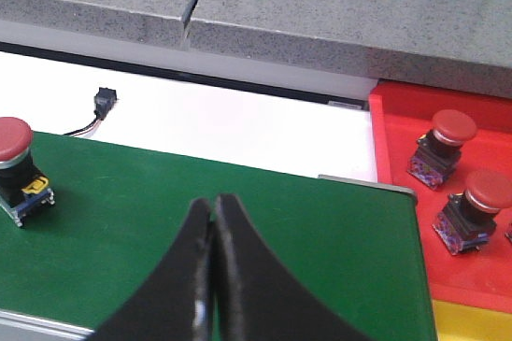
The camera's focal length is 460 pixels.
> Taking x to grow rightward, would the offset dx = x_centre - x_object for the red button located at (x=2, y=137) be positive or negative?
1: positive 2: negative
1
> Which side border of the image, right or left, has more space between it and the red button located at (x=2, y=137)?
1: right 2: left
1
